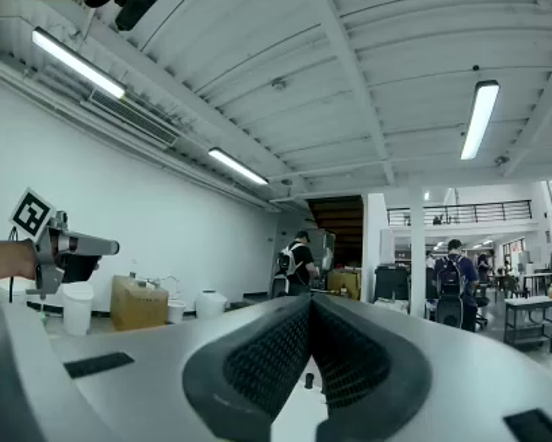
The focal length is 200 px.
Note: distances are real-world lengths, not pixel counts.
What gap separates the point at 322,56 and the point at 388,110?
3.133 ft

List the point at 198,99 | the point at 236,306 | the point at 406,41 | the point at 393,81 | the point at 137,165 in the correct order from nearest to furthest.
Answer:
the point at 406,41, the point at 393,81, the point at 198,99, the point at 137,165, the point at 236,306

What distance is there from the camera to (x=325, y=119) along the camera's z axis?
2.142 meters

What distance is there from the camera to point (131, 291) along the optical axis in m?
2.375

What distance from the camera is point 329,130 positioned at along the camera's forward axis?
2333 mm

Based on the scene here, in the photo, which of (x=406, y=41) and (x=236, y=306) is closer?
(x=406, y=41)

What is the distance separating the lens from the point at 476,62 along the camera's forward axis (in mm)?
870

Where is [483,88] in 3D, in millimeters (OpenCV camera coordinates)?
(1491, -941, 827)

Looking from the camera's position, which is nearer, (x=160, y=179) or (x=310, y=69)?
(x=310, y=69)

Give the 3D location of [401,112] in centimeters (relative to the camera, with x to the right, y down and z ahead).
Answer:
(132.5, -115.4, 174.1)

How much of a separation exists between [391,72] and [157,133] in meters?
2.931

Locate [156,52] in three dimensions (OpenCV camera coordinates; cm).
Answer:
(-125.6, -158.3, 151.2)

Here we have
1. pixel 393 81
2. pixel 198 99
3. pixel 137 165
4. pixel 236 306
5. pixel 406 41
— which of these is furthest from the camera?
pixel 236 306

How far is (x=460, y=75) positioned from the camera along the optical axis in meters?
1.049

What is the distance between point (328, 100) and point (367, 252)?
8.662ft

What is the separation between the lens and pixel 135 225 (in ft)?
10.289

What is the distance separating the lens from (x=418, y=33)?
2.903 feet

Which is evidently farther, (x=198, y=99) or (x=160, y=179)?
(x=160, y=179)

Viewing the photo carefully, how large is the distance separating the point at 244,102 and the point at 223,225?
2.891m

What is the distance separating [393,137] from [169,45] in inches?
106.28

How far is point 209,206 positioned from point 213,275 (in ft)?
4.678

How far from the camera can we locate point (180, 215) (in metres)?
3.750

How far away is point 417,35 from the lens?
0.910m
